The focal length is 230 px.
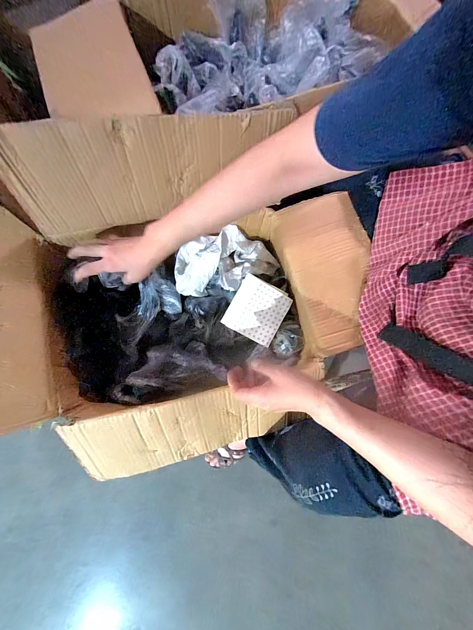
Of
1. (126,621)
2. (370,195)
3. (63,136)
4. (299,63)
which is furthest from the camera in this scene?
(126,621)

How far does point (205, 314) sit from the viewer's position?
58.9cm

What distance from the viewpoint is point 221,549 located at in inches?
28.99

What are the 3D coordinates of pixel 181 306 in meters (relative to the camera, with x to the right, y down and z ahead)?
(-0.138, -0.023, 0.588)

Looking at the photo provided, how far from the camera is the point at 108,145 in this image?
374 millimetres

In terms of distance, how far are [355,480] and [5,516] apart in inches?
40.98

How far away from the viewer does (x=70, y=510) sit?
0.718 m

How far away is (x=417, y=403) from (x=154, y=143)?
21.92 inches

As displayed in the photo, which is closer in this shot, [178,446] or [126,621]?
[178,446]

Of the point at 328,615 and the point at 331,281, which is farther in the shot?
the point at 328,615

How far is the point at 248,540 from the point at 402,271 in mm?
899

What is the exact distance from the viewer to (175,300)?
23.02 inches

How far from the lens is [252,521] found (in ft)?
2.473

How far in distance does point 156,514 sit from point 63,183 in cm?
92.3

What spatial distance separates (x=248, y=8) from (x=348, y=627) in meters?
1.689

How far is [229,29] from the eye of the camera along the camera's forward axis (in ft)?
1.813

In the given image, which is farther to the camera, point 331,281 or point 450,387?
point 331,281

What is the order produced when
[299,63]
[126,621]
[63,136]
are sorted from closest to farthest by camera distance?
[63,136], [299,63], [126,621]

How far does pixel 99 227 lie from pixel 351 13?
72.1 cm

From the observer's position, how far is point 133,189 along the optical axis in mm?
442

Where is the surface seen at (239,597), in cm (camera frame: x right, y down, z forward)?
(0.8, 85.3, 70.8)

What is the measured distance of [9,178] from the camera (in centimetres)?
37.3

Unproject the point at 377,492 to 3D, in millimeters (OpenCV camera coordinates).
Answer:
(184, 233, 308)
